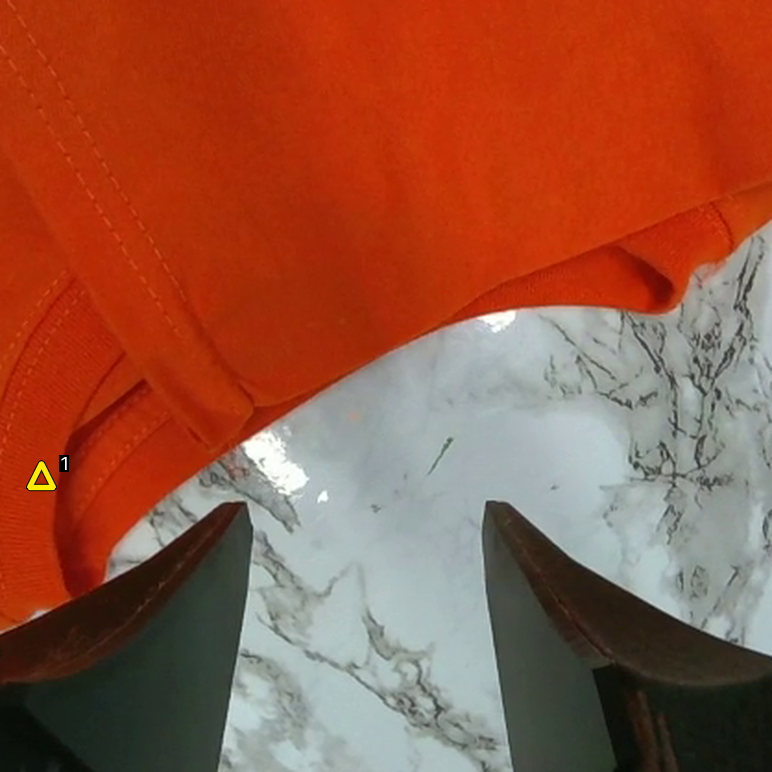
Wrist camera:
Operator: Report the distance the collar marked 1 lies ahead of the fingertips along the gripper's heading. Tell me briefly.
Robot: Approx. 28 millimetres.
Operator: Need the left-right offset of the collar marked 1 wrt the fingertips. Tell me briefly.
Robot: For the collar marked 1: 84 millimetres left.
